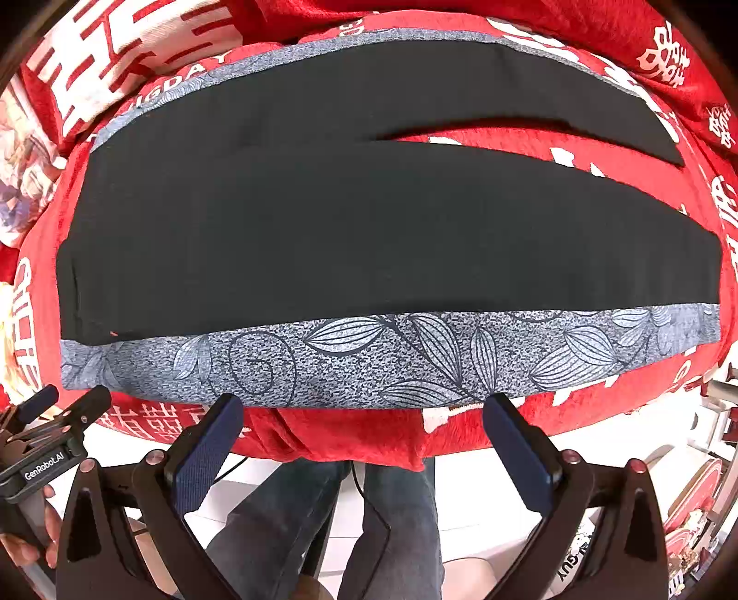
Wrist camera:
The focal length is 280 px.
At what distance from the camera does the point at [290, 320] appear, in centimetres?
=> The depth is 17.8 cm.
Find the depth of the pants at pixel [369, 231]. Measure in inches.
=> It's about 6.7 in away.
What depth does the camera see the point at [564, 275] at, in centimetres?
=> Looks like 15.4 cm.
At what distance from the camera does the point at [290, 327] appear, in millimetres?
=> Estimated at 179 mm.
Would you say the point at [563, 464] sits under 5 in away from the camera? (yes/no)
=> Yes.
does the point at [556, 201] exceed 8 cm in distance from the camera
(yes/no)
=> Yes.
